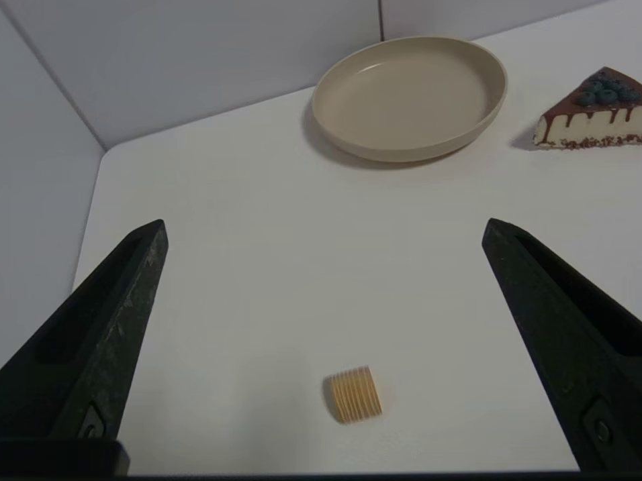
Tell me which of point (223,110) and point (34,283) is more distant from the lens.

Point (223,110).

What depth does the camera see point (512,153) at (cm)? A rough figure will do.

~43 centimeters.

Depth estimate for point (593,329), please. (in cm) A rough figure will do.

~8 centimeters.

